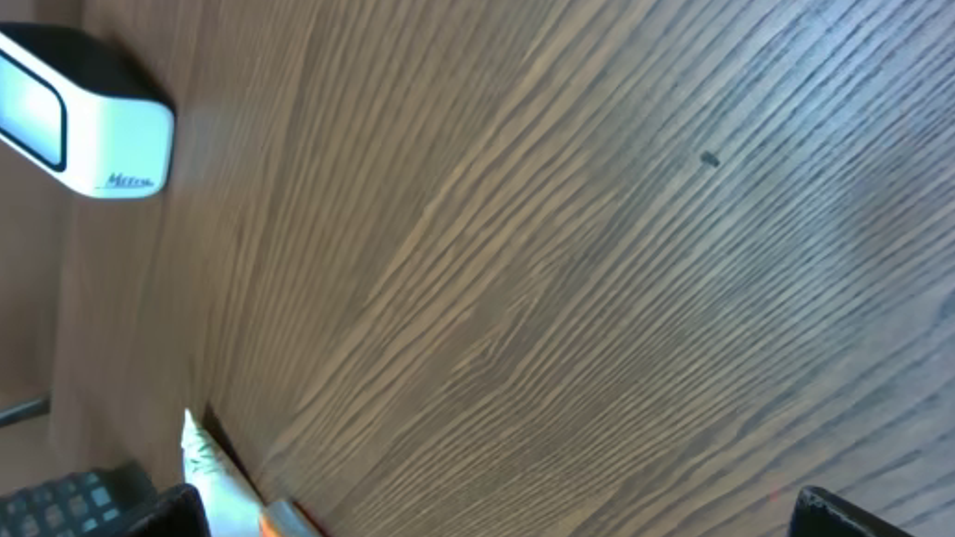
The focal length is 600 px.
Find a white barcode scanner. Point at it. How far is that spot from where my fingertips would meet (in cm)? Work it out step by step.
Where the fingertips would meet: pixel (492, 519), depth ≈ 9.5 cm
White barcode scanner: pixel (62, 99), depth ≈ 40.1 cm
Forward = object depth − fingertip depth = 40.1 − 9.5 = 30.6 cm
Right of the fingertips ≈ -29.1 cm
Down from the fingertips ≈ -17.0 cm
Straight-line distance = √(forward² + right² + down²) = √(30.6² + (-29.1)² + (-17.0)²) = 45.5 cm
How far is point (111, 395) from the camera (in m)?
0.73
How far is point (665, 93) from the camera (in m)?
0.21
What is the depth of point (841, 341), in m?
0.20
